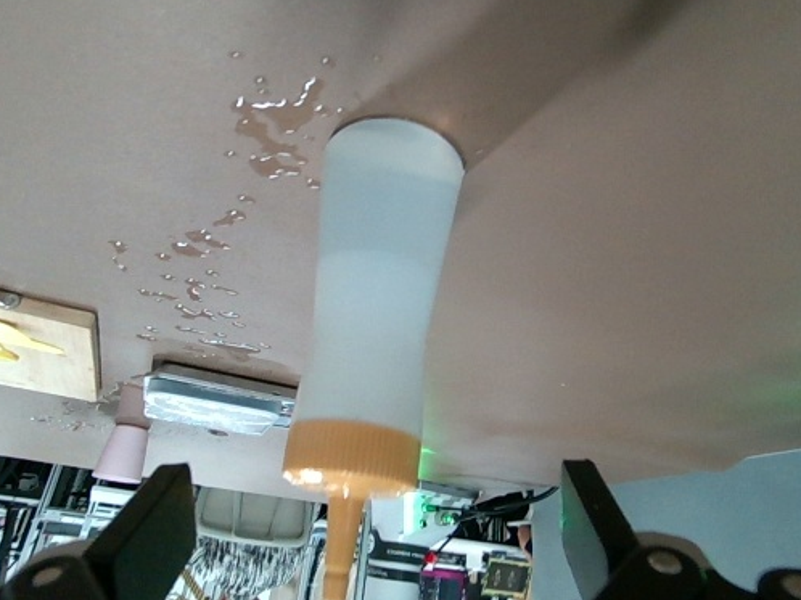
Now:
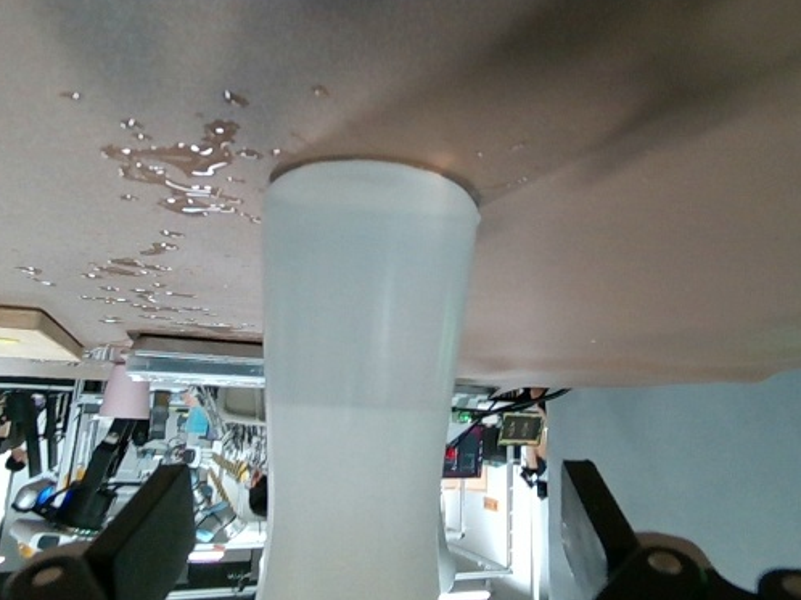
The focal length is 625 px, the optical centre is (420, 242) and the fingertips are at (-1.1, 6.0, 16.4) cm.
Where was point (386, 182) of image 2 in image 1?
[405, 138]
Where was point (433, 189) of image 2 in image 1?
[434, 145]
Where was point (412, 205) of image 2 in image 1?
[419, 157]
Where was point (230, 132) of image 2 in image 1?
[317, 91]
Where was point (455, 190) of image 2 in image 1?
[449, 148]
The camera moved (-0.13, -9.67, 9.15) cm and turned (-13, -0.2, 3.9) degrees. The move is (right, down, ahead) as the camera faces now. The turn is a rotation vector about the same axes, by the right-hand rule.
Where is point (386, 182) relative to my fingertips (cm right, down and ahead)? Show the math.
Same point in image 1: (405, 138)
Lens distortion: small
With the camera's turn undone = (405, 138) rotated by (13, 0.2, -3.9) degrees = (394, -15)
Disparity in y = -15 - 182 = -197 px
Pixels from centre = -15 - 242 = -257 px
Depth = (focal length * move down - pixels from centre * move ahead) / disparity = (625 * (-9.67) - (-257) * 9.15) / (-197) = (-6043.75 - (-2351.55)) / (-197) = -3692.2 / (-197) = 18.7 cm
Right of the camera = (x - centre x) * depth / focal length = (386 - 420) * 18.7 / 625 = -1.0 cm
Down from the camera = (y - centre y) * depth / focal length = (182 - 242) * 18.7 / 625 = -1.8 cm
From the fingertips = (right, down, depth) - fingertips = (-1.0, -1.8, 18.7) - (-1.1, 6.0, 16.4) = (0.1, -7.8, 2.3) cm
Between the fingers? no
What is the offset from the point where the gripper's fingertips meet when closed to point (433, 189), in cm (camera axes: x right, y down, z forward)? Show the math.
Same point in image 1: (434, 145)
Lens distortion: small
With the camera's turn undone = (434, 145) rotated by (13, 0.2, -3.9) degrees = (425, -9)
Disparity in y = -9 - 189 = -198 px
Pixels from centre = -9 - 242 = -251 px
Depth = (focal length * move down - pixels from centre * move ahead) / disparity = (625 * (-9.67) - (-251) * 9.15) / (-198) = (-6043.75 - (-2296.65)) / (-198) = -3747.1 / (-198) = 18.9 cm
Right of the camera = (x - centre x) * depth / focal length = (433 - 420) * 18.9 / 625 = 0.4 cm
Down from the camera = (y - centre y) * depth / focal length = (189 - 242) * 18.9 / 625 = -1.6 cm
From the fingertips = (right, down, depth) - fingertips = (0.4, -1.6, 18.9) - (-1.1, 6.0, 16.4) = (1.5, -7.6, 2.5) cm
Between the fingers? no
